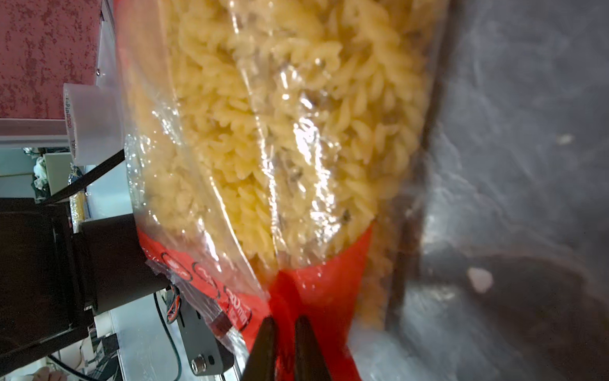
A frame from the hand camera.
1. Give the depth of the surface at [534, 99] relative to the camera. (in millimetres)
It's roughly 65 millimetres from the lens.
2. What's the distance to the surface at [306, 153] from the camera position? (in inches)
It's 3.0 inches away.
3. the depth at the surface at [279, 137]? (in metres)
Roughly 0.076 metres.
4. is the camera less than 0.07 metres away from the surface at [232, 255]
No.
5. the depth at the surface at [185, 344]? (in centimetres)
Maybe 21.6 centimetres.
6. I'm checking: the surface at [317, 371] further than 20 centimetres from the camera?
No.
